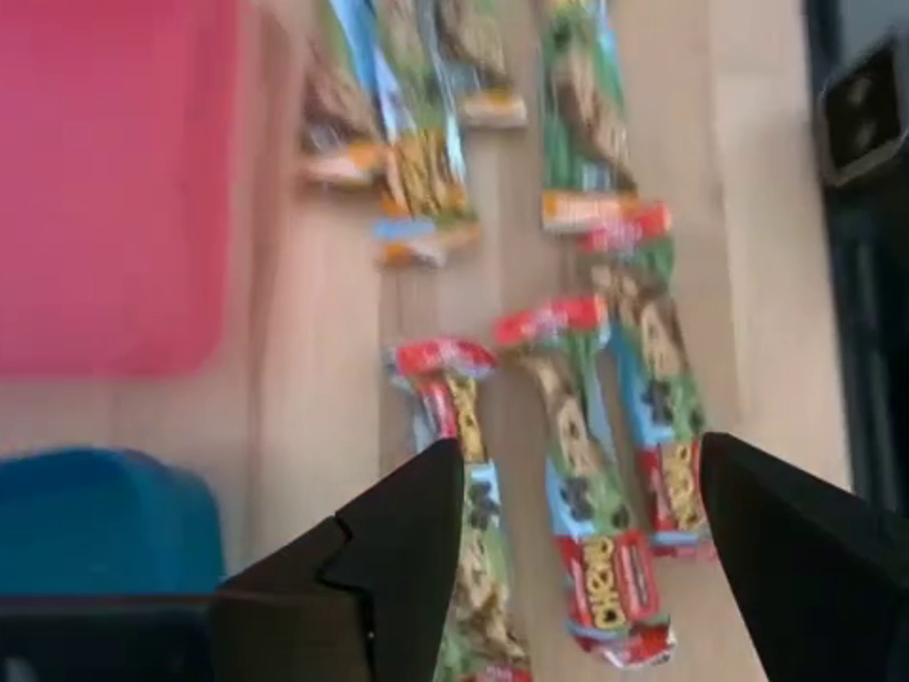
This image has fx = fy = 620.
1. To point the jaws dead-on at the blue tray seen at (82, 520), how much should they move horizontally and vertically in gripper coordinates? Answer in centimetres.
left by 16.1 cm, down by 7.1 cm
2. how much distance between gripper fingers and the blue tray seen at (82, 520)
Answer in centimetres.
19.3 cm
